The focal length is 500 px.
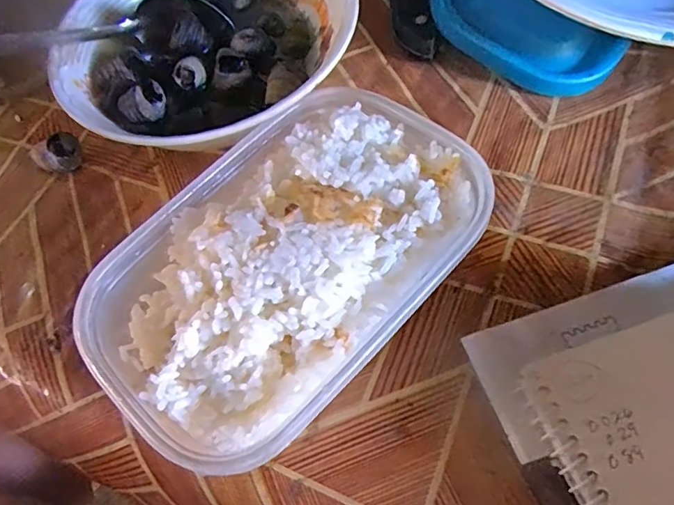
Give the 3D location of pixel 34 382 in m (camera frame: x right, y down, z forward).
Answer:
(-0.152, 0.065, 0.231)

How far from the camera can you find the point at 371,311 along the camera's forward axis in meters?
0.193

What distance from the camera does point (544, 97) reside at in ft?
0.974

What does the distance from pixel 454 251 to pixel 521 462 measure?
0.278ft

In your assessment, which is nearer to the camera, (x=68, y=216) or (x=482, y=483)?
(x=482, y=483)

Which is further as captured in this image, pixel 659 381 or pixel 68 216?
pixel 68 216

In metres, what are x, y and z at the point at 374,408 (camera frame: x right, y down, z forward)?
(0.015, 0.066, 0.212)

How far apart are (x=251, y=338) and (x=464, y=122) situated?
0.179 m

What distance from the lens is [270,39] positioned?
0.283 metres

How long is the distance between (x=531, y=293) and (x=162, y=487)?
19.0 cm

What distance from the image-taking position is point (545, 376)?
0.204 m

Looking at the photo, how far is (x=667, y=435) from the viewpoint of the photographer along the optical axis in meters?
0.193

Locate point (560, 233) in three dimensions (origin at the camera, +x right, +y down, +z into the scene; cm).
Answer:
(10.4, -0.8, 25.3)

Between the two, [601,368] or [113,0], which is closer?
[601,368]

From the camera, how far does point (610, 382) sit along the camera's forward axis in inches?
7.97

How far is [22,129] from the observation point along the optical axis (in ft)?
0.984

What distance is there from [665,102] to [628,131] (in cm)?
2.7

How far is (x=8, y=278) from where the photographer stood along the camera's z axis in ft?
0.822

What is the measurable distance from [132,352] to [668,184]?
26.4 cm

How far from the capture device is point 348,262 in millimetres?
194

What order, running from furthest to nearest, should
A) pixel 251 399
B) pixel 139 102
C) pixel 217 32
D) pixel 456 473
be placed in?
pixel 217 32 → pixel 139 102 → pixel 456 473 → pixel 251 399

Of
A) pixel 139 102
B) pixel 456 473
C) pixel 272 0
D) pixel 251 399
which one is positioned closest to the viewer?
pixel 251 399

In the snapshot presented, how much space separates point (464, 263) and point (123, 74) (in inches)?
8.21
